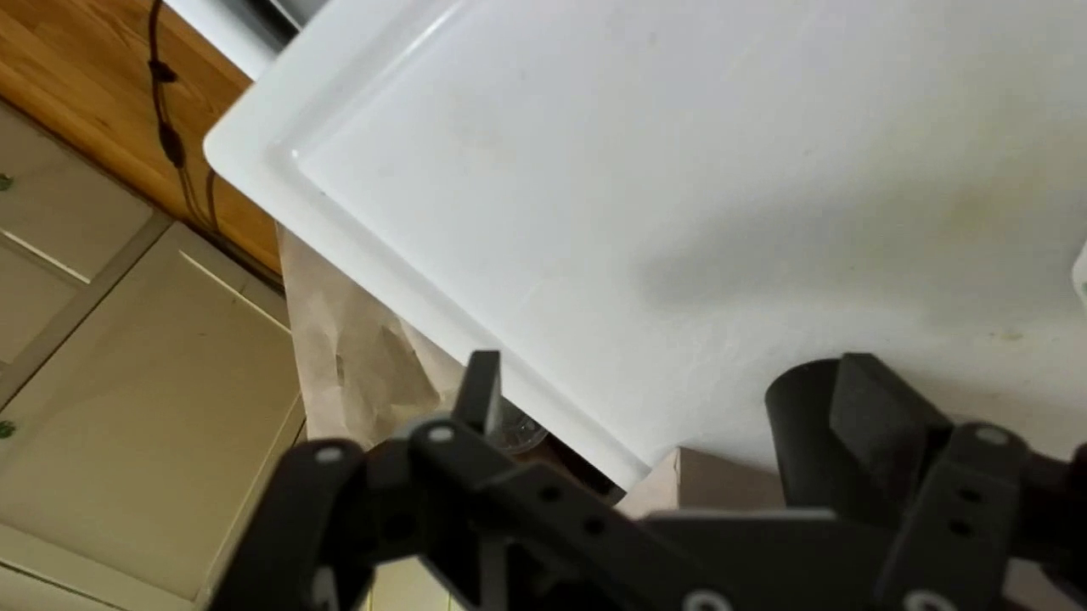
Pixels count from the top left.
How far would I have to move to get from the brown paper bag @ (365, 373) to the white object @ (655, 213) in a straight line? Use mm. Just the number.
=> 324
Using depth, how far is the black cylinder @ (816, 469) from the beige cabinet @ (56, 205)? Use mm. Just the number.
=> 1619
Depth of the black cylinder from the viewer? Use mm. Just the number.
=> 187
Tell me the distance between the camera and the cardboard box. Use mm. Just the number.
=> 244
